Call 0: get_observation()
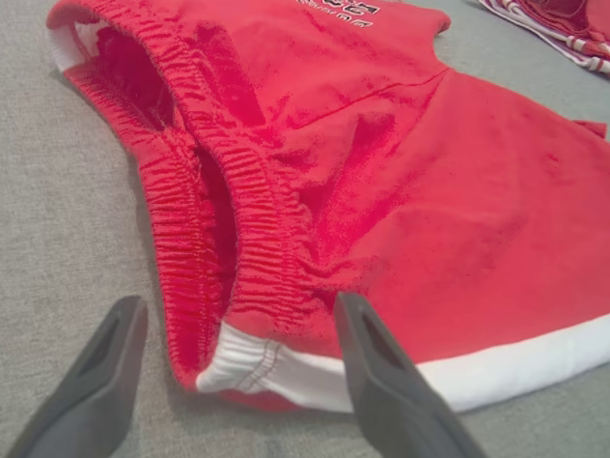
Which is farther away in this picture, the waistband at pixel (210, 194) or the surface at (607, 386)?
surface at (607, 386)
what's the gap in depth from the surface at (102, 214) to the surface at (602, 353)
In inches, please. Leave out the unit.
1.4
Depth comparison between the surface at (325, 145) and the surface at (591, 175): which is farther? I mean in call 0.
surface at (591, 175)
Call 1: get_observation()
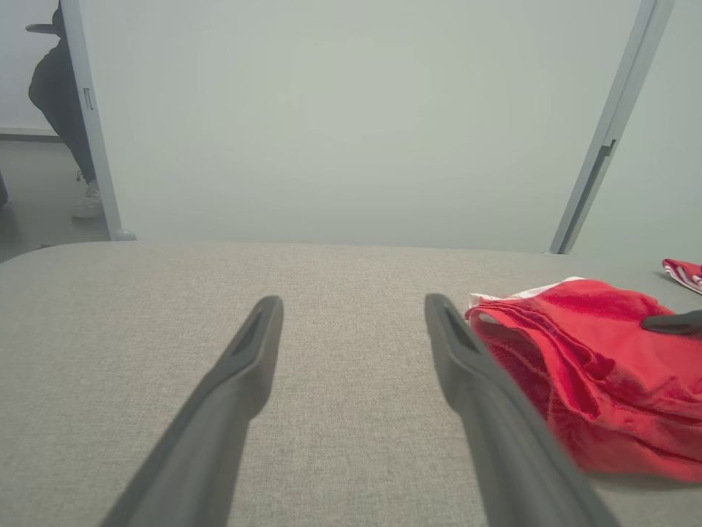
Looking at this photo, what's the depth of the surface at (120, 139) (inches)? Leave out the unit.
25.9
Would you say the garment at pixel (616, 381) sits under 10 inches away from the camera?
Yep
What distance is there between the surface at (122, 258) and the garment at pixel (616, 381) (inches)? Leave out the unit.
17.7
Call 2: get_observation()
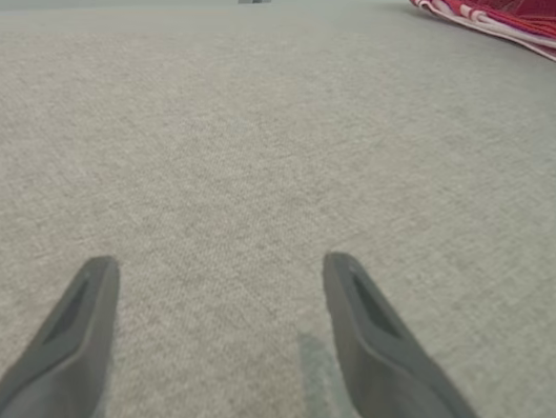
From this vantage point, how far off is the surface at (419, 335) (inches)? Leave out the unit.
5.0
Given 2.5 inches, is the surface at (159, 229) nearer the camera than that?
Nope
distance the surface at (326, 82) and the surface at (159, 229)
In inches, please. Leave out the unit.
5.3
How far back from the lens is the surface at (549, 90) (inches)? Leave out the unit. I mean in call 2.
12.1
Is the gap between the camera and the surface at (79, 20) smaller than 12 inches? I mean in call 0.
Yep
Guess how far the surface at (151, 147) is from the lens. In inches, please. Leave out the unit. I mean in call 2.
6.6
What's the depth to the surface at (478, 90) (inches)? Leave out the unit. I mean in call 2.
10.9
